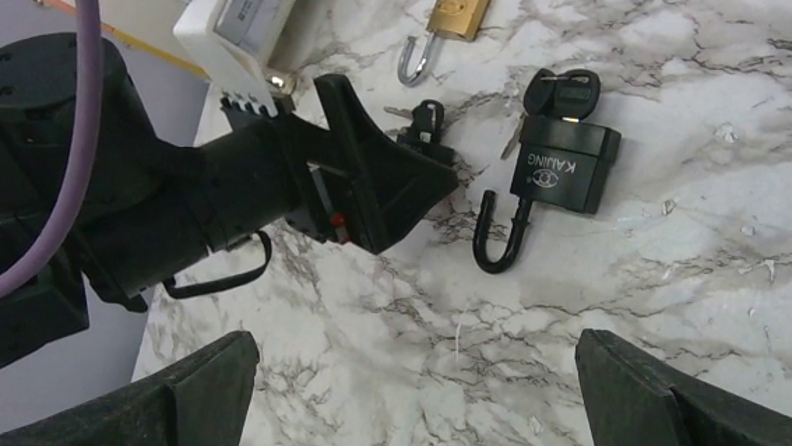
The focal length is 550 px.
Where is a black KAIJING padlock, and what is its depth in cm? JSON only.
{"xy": [567, 154], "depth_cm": 30.6}
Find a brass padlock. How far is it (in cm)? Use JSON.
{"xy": [461, 4], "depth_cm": 40.0}
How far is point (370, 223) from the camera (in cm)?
30.8
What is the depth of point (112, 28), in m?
0.429
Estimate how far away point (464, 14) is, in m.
0.397
